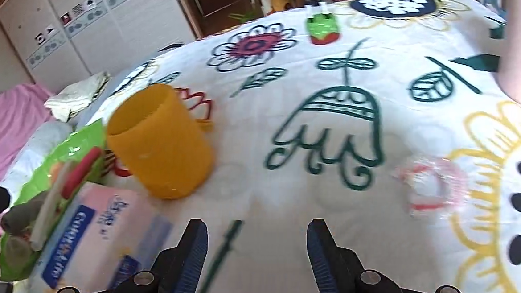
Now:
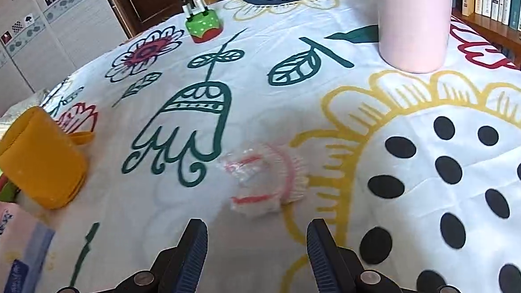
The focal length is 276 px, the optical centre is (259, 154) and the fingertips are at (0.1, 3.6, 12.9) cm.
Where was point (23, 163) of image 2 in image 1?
[150, 146]
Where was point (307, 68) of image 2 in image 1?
[443, 88]
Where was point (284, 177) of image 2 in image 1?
[452, 188]
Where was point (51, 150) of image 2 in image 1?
[182, 136]
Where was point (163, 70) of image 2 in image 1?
[287, 67]
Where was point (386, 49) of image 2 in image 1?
[506, 81]
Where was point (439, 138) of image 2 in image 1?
out of view
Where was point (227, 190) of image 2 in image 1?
[401, 196]
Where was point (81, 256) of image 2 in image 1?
[221, 256]
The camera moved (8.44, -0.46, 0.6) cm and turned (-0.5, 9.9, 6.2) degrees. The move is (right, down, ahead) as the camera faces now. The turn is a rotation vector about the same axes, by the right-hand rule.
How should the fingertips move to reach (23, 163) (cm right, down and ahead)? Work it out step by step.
Match in image 1: (150, 146)
Lens distortion: too large to triangulate
Estimated depth ≈ 16.2 cm
Right of the camera ≈ -19.1 cm
Down from the camera ≈ 0.7 cm
From the fingertips = (right, down, depth) - fingertips = (-19.1, 0.7, 16.2) - (0.1, 3.6, 12.9) = (-19.2, -2.9, 3.3) cm
Would closing now pinch that exact spot? no
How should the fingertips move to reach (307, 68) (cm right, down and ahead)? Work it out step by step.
Match in image 1: (443, 88)
Lens distortion: too large to triangulate
Estimated depth ≈ 22.9 cm
Right of the camera ≈ 4.2 cm
Down from the camera ≈ -7.5 cm
From the fingertips = (right, down, depth) - fingertips = (4.2, -7.5, 22.9) - (0.1, 3.6, 12.9) = (4.1, -11.1, 10.0) cm
Would closing now pinch that exact spot? no
